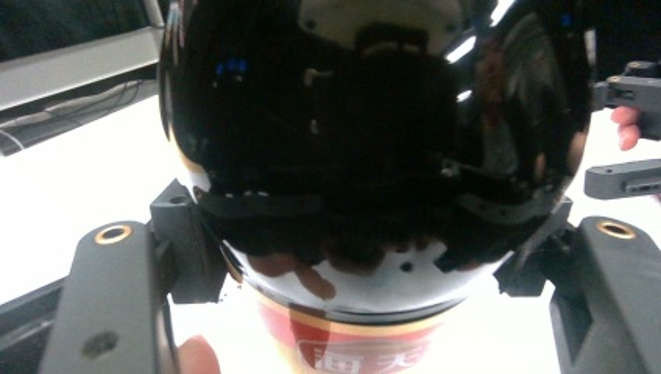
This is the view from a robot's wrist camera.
Is it the spot at pixel [5, 268] or the spot at pixel [14, 209] that's farther from the camera?
A) the spot at pixel [14, 209]
B) the spot at pixel [5, 268]
A)

Is it the spot at pixel [164, 234] or the spot at pixel [103, 181] that's farther from the camera?
A) the spot at pixel [164, 234]
B) the spot at pixel [103, 181]
B)

Is it the spot at pixel [3, 245] or the spot at pixel [5, 178] that's farther from the camera?
A) the spot at pixel [5, 178]
B) the spot at pixel [3, 245]
A)

What distance separates the spot at pixel [77, 167] from the camera?
A) 63 cm
B) 17 cm
C) 9 cm
D) 33 cm
D)

If you measured straight from the spot at pixel [5, 178] to the spot at pixel [14, 209] with a ruler, what would you get?
A) 3 cm
B) 4 cm
C) 2 cm
D) 7 cm
B)

